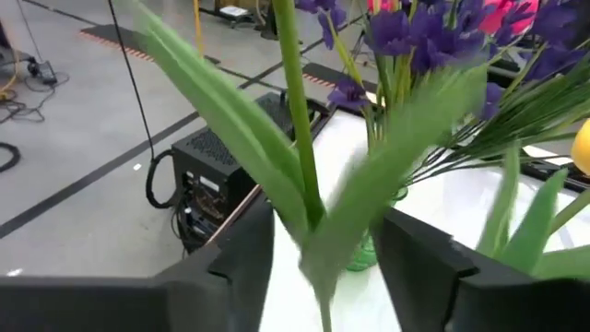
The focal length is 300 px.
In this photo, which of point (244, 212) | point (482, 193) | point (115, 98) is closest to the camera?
point (244, 212)

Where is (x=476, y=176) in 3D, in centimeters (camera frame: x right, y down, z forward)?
(38.1, 1.6, 63.2)

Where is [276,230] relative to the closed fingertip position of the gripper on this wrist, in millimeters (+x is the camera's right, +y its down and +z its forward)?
(-41, 69, 320)

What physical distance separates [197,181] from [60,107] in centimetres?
175.7

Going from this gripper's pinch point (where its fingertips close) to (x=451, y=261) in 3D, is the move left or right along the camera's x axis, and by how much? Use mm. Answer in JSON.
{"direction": "right", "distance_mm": 23}

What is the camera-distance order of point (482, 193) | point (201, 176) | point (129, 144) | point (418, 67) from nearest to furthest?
point (418, 67)
point (482, 193)
point (201, 176)
point (129, 144)

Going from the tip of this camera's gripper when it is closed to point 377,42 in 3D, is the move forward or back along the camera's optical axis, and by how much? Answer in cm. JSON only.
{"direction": "forward", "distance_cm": 8.0}

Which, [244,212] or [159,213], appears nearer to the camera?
[244,212]

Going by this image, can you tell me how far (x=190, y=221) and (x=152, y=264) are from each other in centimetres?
28.6

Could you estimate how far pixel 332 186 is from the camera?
0.528m

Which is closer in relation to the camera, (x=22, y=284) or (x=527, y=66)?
(x=22, y=284)

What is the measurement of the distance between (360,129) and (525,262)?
0.583m

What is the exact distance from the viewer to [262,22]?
13.385ft

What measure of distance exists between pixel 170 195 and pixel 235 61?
205.5cm

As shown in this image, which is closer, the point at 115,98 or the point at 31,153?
the point at 31,153

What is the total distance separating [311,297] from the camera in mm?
358

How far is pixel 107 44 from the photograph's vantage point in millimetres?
3063

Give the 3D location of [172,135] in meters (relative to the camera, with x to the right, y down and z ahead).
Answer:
(-0.858, -0.233, 2.054)

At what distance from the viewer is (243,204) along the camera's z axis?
440 mm

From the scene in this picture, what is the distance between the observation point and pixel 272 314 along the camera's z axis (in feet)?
1.097

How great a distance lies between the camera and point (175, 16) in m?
3.940

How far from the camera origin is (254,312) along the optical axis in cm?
7.7

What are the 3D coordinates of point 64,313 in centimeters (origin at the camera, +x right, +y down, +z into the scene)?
(-2.8, 1.7, 3.5)

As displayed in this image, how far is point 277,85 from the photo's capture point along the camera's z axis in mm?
2867

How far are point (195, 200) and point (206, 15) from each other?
13.348 feet

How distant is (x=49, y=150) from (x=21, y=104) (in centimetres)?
62.4

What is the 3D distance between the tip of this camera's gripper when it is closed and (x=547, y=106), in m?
0.215
